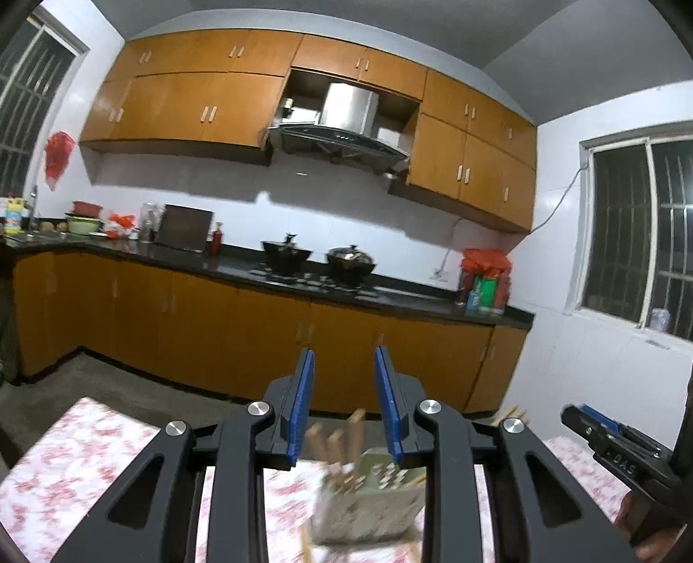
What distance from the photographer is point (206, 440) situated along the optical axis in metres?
0.068

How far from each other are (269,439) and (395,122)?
7.577 ft

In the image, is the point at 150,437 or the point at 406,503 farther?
the point at 150,437

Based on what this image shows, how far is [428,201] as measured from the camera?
195.0 cm

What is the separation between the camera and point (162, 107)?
1.284 meters

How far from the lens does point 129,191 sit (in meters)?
1.642

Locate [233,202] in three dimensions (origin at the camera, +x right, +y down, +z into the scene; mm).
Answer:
(-807, -565, 1823)

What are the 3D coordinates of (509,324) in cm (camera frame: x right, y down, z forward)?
(113.0, 29.4, 167.2)

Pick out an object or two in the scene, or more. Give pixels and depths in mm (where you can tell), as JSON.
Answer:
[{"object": "pale perforated utensil holder", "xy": [368, 506], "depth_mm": 231}, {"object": "floral tablecloth", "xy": [88, 456]}]

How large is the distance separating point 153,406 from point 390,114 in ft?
8.226

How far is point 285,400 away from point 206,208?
6.738 feet

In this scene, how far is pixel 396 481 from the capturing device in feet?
0.927

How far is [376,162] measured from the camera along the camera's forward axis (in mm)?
1730

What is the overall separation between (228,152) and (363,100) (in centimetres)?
96.2

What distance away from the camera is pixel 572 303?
1.413 meters

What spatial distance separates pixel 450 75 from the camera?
1.608 m

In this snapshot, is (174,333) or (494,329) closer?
(174,333)

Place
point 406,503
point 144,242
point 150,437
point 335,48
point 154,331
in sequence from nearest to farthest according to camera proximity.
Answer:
point 406,503, point 150,437, point 154,331, point 335,48, point 144,242
